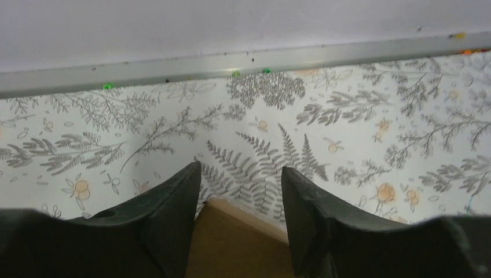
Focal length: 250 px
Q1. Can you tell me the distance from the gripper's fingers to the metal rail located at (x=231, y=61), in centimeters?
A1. 15.6

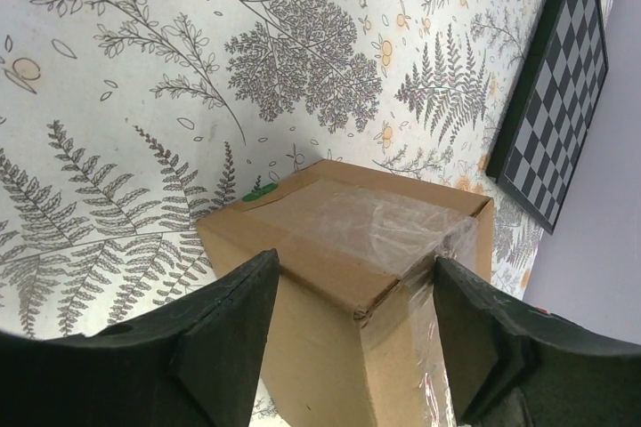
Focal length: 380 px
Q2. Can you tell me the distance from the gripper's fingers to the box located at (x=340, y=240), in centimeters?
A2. 1.6

